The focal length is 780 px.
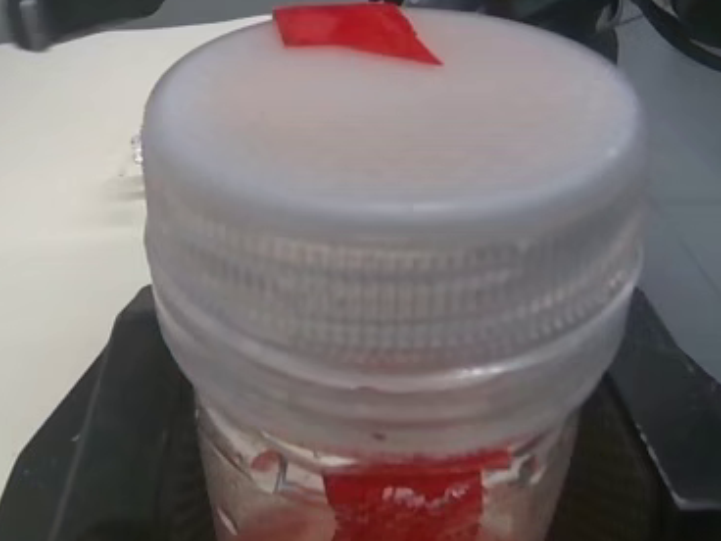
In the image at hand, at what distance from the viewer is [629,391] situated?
64mm

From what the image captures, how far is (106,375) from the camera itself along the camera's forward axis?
0.064 m

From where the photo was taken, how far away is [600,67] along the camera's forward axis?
0.066 m

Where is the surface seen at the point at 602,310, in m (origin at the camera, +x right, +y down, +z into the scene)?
(0.017, 0.003, 0.058)

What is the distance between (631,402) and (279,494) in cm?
2.8

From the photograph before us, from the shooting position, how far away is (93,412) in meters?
0.061

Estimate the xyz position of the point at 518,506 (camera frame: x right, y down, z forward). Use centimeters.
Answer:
(1.2, 1.8, 6.4)

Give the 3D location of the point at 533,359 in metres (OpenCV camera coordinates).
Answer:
(0.012, 0.006, 0.056)

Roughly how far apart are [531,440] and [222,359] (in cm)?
2.4

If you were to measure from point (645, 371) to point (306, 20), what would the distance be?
41mm

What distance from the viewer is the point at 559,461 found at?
6.5 centimetres

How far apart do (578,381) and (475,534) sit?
0.014 meters

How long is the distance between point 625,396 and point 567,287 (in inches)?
0.53

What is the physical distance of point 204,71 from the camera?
0.063 metres

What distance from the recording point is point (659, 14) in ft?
0.803

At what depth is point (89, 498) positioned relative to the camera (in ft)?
0.183

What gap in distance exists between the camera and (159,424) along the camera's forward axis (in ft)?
0.197
